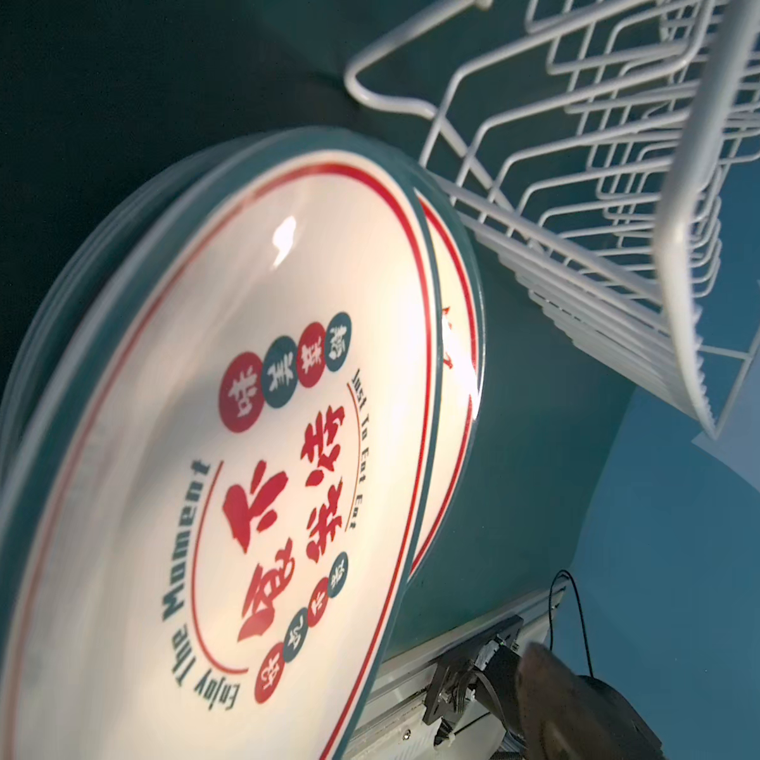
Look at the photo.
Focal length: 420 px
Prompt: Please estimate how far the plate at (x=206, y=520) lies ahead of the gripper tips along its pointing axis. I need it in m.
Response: Roughly 0.042m ahead of the tips.

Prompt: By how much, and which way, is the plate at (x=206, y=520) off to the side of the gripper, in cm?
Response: 3.3cm left, roughly.

